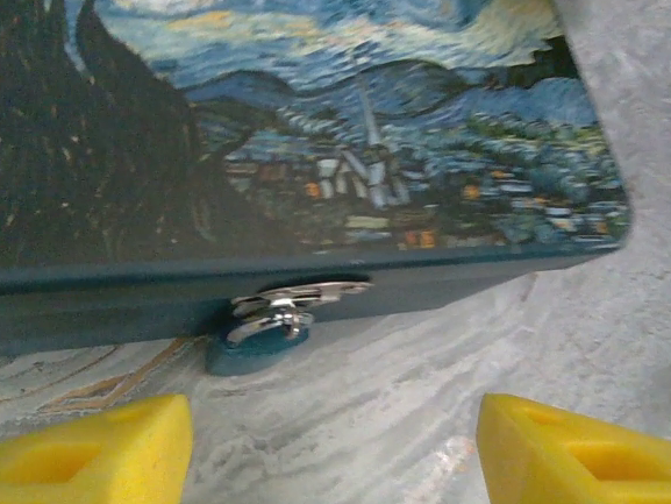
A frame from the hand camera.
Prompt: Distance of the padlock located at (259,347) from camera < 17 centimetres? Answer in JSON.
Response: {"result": true}

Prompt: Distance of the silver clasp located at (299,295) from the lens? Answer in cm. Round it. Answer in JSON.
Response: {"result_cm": 9}

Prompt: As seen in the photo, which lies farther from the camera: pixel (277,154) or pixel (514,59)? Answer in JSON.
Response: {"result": "pixel (514,59)"}

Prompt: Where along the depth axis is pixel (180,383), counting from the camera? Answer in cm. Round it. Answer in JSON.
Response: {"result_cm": 13}

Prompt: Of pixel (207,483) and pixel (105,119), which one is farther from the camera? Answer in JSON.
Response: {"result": "pixel (207,483)"}

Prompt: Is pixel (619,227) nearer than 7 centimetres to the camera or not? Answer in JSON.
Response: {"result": false}

